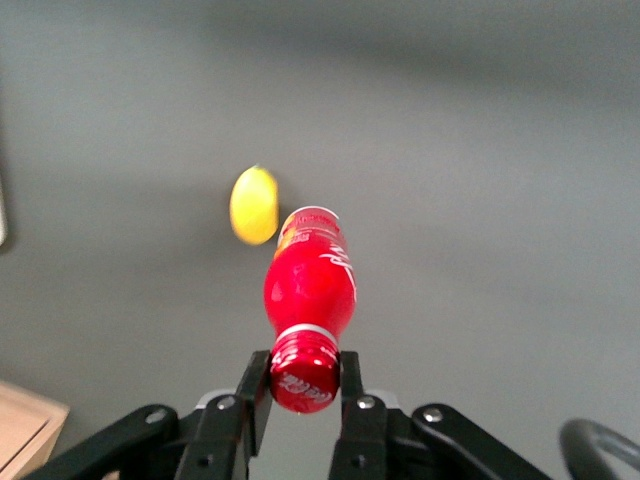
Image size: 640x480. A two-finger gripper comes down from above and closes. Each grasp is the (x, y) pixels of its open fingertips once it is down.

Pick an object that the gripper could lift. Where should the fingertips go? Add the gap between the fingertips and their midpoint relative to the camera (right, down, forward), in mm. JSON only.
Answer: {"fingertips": [[224, 205], [287, 204]], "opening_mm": 72, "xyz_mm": [-78, -41, 441]}

